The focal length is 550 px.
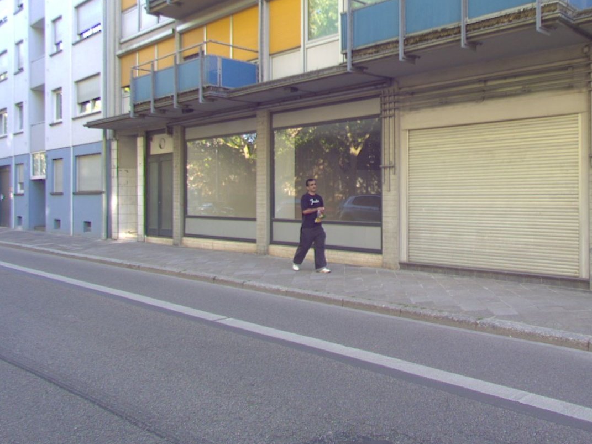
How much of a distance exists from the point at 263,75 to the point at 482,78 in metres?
6.02

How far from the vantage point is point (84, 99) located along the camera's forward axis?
70.5 ft

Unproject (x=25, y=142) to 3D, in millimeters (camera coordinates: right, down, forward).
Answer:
(-12011, -3506, 26536)

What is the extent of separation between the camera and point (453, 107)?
932cm

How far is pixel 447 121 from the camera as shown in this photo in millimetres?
9421

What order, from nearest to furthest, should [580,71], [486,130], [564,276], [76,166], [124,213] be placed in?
1. [580,71]
2. [564,276]
3. [486,130]
4. [124,213]
5. [76,166]

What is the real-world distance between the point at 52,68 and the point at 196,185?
11353mm

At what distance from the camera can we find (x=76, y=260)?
15.8 m

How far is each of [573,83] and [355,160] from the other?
44.1ft

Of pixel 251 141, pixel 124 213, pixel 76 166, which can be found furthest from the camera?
pixel 76 166

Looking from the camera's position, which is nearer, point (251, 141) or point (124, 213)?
point (251, 141)

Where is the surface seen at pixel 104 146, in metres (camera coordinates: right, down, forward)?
(-6.34, -2.49, 19.45)

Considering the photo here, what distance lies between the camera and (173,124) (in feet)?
53.0

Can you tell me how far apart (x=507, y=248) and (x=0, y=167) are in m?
27.8

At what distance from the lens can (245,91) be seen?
12.3 meters

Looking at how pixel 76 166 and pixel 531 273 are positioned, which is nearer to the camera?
pixel 531 273

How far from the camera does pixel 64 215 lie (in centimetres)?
2308

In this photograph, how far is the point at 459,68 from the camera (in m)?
9.07

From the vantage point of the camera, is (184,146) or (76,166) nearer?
(184,146)

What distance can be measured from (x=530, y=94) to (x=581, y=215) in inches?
78.9

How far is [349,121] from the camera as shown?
37.8ft

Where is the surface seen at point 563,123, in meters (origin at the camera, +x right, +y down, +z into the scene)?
(4.06, -1.46, 7.86)

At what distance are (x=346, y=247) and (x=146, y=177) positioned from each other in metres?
8.87
